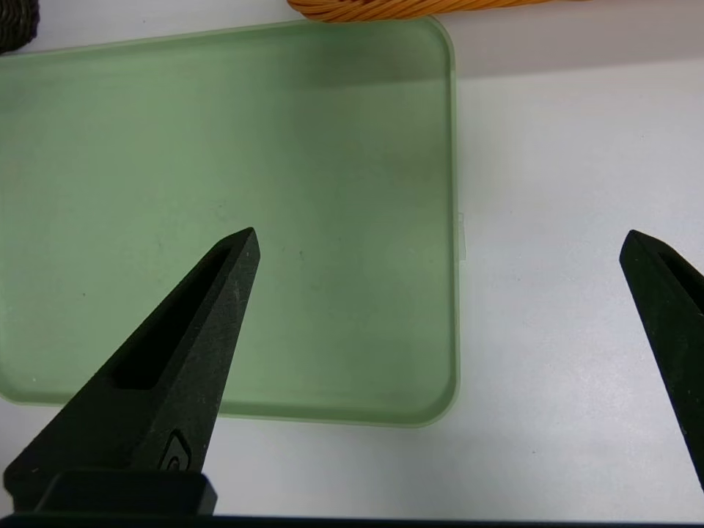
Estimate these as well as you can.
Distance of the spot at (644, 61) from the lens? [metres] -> approx. 0.270 m
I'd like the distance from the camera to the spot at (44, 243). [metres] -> approx. 0.399 m
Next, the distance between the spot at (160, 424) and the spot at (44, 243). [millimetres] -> approx. 393 mm
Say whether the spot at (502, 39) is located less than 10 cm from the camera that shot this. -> nope
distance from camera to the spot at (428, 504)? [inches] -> approx. 12.7 in
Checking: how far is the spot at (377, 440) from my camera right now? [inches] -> approx. 13.1 in
